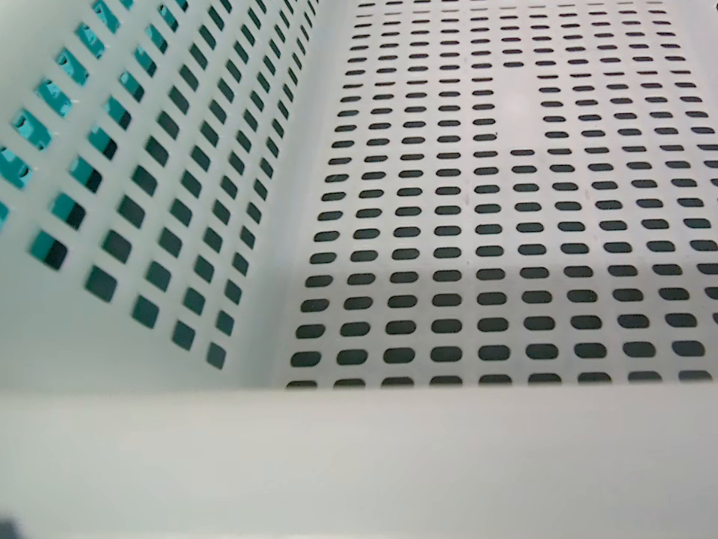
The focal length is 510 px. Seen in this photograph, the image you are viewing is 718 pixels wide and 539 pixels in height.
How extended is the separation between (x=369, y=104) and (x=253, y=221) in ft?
0.281

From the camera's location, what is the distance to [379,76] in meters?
0.249

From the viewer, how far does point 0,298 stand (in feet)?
0.376

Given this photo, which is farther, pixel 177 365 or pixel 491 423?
pixel 177 365

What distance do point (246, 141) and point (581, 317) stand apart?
0.134m

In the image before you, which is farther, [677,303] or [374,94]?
[374,94]

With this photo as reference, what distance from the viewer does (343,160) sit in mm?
225

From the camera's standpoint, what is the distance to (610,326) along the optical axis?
158 millimetres

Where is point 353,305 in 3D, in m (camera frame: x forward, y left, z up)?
(0.185, 0.000, -0.012)

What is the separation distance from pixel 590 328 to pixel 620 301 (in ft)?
0.050

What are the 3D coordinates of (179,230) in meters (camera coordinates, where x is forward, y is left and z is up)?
(0.160, 0.050, 0.011)

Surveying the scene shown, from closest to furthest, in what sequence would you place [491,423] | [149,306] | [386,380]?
[491,423] < [149,306] < [386,380]

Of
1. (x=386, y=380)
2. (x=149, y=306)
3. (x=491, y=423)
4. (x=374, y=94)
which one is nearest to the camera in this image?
(x=491, y=423)

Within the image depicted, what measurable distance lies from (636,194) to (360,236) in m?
0.110

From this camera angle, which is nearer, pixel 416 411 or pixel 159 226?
pixel 416 411

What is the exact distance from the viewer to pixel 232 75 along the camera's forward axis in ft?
0.639

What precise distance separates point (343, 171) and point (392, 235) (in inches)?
1.58

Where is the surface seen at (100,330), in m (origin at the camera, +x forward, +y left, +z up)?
(0.132, 0.058, -0.013)

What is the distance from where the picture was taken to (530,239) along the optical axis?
0.597ft

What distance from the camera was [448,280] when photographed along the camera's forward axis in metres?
0.181

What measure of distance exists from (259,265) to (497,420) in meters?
0.144

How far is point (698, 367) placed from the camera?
0.475 feet

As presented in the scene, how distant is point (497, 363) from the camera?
6.35 inches
